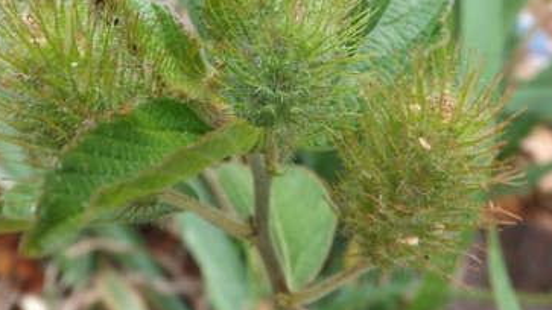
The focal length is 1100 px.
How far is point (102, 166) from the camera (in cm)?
11.5
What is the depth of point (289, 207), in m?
0.175
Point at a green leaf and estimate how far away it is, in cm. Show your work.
Pixel: (128, 166)
Edges: (25, 242), (244, 123)
Size in pixels = sqrt((244 - 25)^2 + (242 - 123)^2) = 249 px
Actual size ≈ 2.6 cm
Distance = focal length * actual size / size in pixels = 1100 * 2.6 / 249 = 11.5 cm
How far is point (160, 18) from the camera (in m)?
0.127
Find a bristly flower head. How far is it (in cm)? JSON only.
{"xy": [286, 2], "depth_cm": 12.3}
